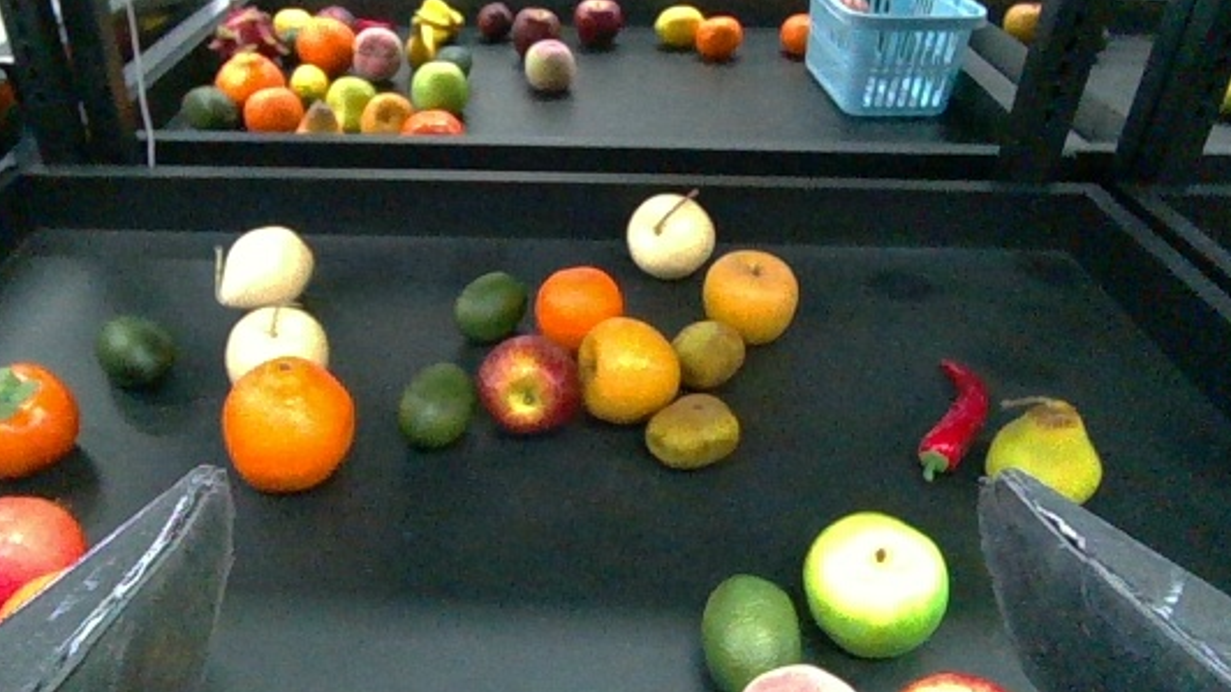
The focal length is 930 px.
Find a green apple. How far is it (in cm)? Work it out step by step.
Position in the image: (875, 584)
Edge pixels: (876, 512), (876, 658)
Size in pixels = 658 - 512 = 146 px
True size ≈ 8.6 cm
Distance from the camera = focal length · true size / size in pixels = 930 · 8.6 / 146 = 54.8 cm
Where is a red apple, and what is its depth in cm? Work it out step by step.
Position in the image: (528, 385)
Edge pixels: (481, 401), (575, 369)
Size in pixels = √((575 - 481)² + (401 - 369)²) = 99 px
True size ≈ 7.9 cm
Distance from the camera = focal length · true size / size in pixels = 930 · 7.9 / 99 = 74.2 cm
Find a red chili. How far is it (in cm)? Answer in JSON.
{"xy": [956, 415], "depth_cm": 73.1}
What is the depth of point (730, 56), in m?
1.70
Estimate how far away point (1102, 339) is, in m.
0.85
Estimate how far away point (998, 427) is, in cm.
74.9
